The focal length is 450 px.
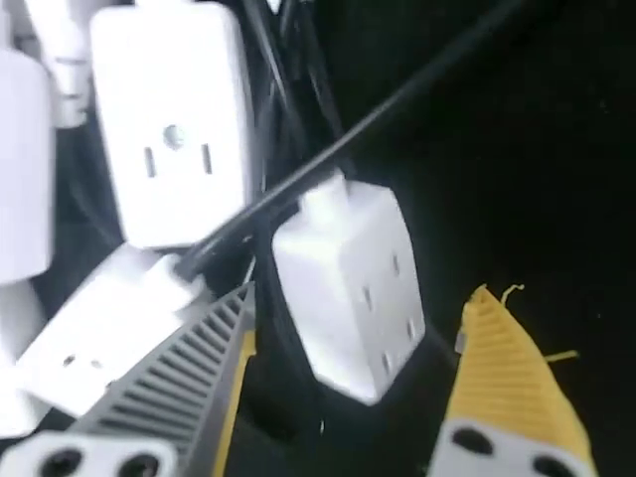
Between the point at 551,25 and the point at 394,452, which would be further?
the point at 394,452

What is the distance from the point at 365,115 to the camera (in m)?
0.115

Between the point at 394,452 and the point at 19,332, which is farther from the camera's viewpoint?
the point at 394,452

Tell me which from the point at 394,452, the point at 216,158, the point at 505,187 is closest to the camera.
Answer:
the point at 216,158

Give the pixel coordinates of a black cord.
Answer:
[397, 98]

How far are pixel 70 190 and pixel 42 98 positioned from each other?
0.082 ft

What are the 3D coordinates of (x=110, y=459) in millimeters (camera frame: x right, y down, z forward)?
(-29, 34, 68)

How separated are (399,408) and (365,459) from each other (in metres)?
0.026

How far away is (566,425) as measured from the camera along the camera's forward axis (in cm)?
7.9

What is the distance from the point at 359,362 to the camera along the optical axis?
0.363 feet

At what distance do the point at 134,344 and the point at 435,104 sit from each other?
0.097 metres

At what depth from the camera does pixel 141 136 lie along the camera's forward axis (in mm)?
97

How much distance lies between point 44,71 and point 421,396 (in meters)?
0.141

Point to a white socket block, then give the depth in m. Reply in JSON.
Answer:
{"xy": [348, 287], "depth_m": 0.102}

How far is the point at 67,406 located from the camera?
4.72 inches

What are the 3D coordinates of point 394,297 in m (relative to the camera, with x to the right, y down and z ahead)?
(0.022, 0.016, 0.114)

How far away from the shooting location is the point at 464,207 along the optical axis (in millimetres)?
127

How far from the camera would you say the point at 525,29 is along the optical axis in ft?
0.360

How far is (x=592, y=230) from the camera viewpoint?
0.429 feet
